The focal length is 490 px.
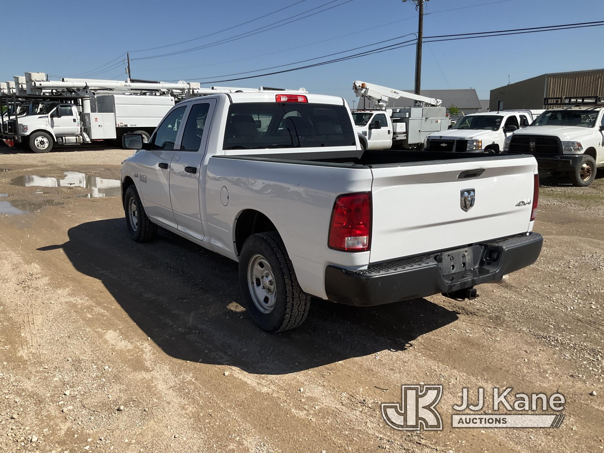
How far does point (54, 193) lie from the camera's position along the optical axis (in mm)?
11969

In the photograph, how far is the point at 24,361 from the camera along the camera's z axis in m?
3.80

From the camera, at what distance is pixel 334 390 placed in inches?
133

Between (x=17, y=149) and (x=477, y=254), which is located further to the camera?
(x=17, y=149)

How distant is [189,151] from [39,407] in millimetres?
2878

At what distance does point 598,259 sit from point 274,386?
189 inches

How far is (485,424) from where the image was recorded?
9.86ft

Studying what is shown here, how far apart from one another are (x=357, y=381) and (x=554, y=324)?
2022 mm

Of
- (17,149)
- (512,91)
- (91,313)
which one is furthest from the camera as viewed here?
(512,91)

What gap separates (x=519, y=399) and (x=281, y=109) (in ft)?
11.6

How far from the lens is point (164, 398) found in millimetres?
3293

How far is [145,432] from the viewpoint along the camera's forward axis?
294cm

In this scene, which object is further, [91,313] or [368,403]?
[91,313]

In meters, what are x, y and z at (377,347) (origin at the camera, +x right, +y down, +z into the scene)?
(0.61, 0.97, 3.96)

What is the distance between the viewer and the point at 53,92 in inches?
936

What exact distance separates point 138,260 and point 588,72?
4342 cm

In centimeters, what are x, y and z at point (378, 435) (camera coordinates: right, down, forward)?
(45, 124, 291)

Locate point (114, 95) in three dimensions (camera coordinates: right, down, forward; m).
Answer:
(-9.04, -6.30, 23.73)

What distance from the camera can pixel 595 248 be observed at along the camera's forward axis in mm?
6680

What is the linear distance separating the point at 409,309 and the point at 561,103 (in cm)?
1314

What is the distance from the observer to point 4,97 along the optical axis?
78.5 ft

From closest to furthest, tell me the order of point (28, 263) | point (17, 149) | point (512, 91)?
point (28, 263)
point (17, 149)
point (512, 91)

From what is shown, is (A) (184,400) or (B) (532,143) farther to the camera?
(B) (532,143)
